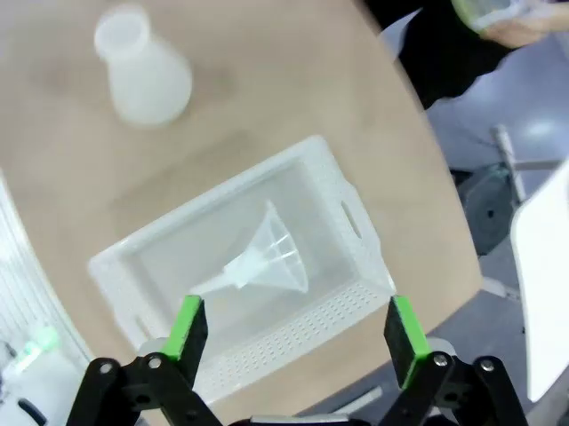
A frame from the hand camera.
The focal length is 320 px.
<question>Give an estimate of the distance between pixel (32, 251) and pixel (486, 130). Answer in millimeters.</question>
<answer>2002 millimeters.</answer>
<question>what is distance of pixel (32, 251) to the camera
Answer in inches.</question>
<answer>13 inches.</answer>
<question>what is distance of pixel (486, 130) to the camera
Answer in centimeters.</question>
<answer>156 centimeters.</answer>
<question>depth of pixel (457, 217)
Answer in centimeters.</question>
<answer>47 centimeters.</answer>
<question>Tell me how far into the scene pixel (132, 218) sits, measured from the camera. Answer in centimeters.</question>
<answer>37 centimeters.</answer>
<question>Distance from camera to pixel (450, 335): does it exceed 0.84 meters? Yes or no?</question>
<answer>Yes.</answer>
